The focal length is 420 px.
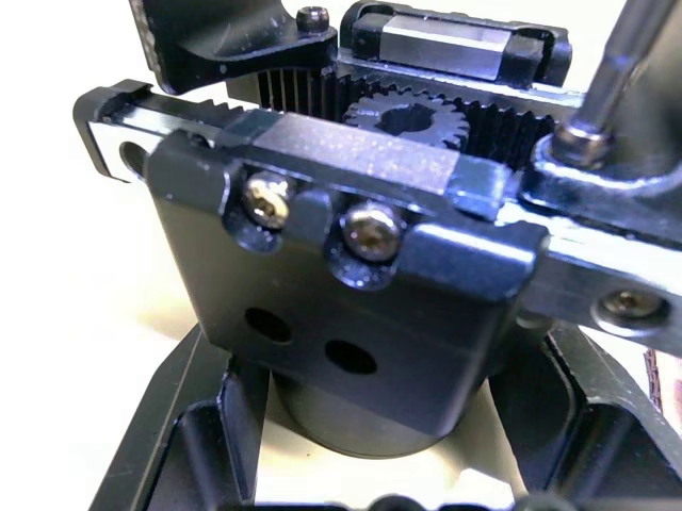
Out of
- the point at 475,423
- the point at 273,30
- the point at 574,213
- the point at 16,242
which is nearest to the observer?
the point at 574,213

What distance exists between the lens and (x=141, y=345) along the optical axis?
9.7 cm

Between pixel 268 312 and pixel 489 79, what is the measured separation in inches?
1.86

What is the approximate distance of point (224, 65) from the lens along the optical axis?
0.060m

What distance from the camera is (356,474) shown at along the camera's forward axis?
82 mm

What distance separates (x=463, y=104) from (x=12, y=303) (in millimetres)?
115

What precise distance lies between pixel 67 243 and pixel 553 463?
0.129 m

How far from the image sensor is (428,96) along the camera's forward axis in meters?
0.061

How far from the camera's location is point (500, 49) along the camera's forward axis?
0.060 meters

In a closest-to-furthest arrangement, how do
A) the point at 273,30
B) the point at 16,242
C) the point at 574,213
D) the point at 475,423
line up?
the point at 574,213, the point at 273,30, the point at 475,423, the point at 16,242

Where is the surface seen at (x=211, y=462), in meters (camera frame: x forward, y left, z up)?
(0.063, 0.019, -0.032)

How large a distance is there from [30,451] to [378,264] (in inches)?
3.29

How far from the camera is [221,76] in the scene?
6.1 cm

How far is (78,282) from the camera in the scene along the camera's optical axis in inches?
4.28

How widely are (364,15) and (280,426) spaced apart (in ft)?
0.260

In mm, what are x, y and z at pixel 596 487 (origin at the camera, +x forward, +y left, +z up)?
(61, -38, -35)

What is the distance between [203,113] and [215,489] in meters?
0.056

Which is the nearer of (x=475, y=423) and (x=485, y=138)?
(x=485, y=138)

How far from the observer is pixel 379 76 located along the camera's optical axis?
0.063 metres

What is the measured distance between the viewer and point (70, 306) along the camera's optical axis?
0.341ft

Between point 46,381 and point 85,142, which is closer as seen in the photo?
point 85,142

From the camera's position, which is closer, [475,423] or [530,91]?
[530,91]

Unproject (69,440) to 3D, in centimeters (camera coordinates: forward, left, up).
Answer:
(8.3, 5.4, -3.8)
